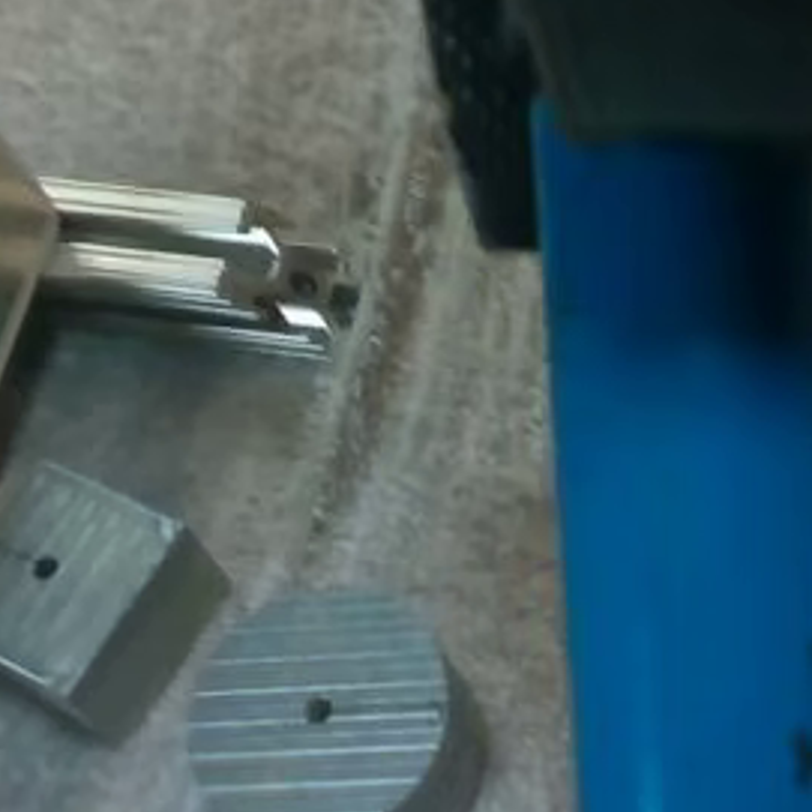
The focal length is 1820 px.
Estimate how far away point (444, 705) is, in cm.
32.7
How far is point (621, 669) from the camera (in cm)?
8.9
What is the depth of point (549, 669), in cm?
35.5
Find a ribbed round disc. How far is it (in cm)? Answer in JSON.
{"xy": [337, 753], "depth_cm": 32.5}
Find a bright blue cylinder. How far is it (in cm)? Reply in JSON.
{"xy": [690, 298], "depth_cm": 8.9}
